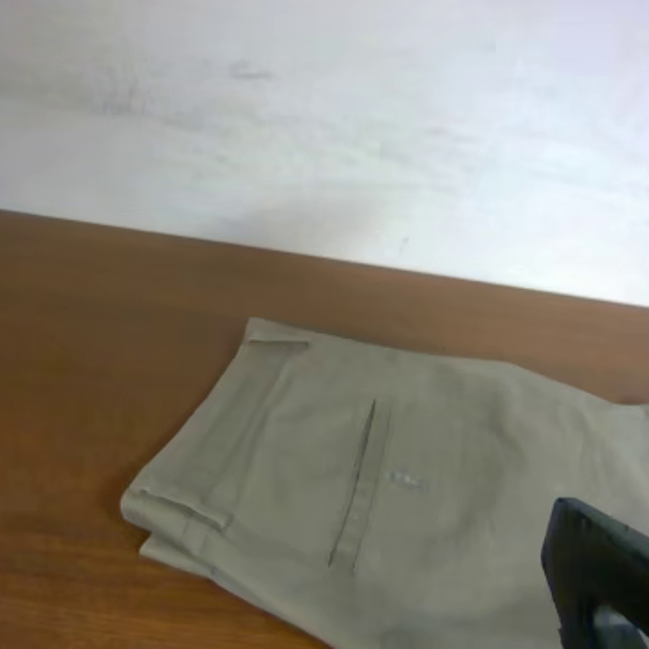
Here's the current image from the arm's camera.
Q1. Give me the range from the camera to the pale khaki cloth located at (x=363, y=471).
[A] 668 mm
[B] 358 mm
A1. B

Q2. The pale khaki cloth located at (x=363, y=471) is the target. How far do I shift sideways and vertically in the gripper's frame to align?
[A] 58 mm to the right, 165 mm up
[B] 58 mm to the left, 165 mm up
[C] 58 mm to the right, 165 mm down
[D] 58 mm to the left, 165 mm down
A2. C

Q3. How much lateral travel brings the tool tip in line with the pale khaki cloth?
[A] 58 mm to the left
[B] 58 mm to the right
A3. B

